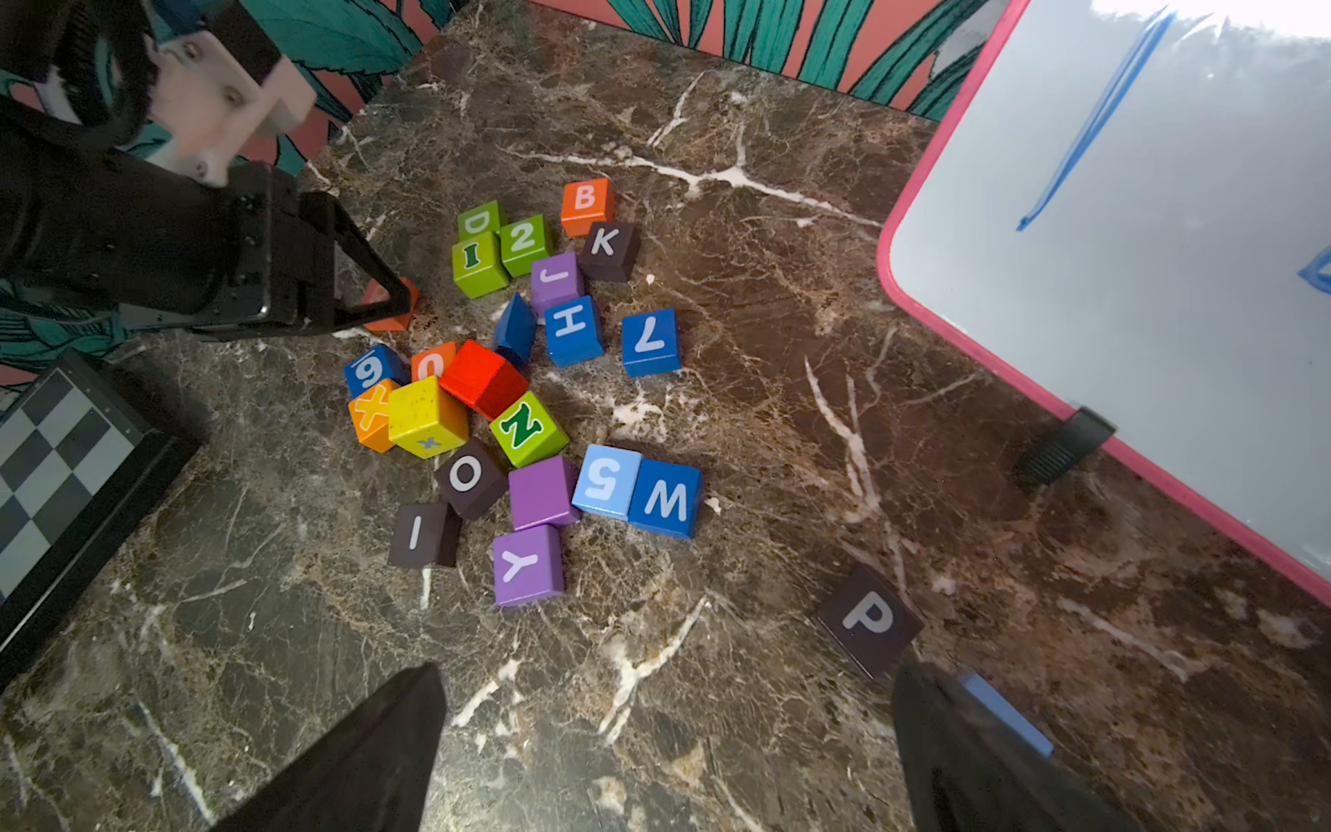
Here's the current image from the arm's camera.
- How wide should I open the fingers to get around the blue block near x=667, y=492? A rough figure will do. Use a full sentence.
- For the blue block near x=667, y=492, the width is 31 millimetres.
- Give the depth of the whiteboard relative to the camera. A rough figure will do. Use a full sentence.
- The camera sees the whiteboard at a depth of 158 millimetres.
